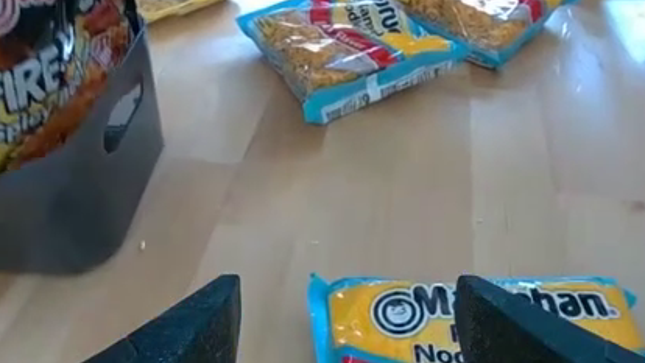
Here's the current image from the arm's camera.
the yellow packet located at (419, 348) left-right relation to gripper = right
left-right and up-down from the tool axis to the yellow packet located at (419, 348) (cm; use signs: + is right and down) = [3.8, 6.7]
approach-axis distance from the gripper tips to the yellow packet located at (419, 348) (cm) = 7.4
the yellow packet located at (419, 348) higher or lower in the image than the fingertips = lower
